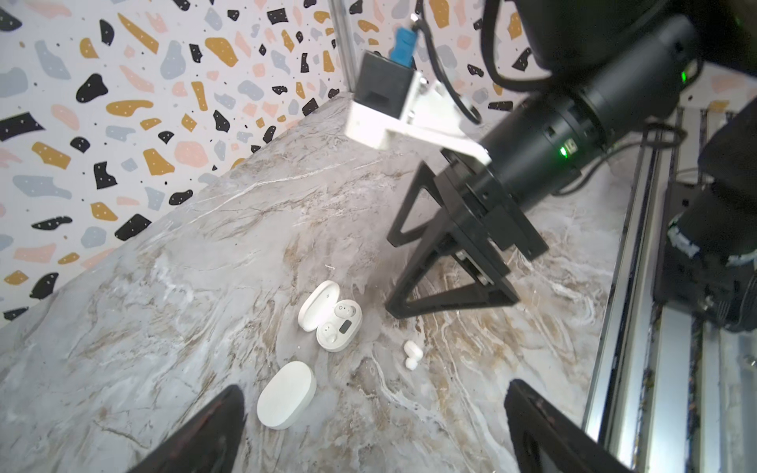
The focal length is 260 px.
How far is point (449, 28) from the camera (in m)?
0.60
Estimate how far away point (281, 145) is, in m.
0.64
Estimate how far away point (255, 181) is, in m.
0.56
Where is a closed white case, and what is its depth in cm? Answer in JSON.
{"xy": [286, 394], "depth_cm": 25.7}
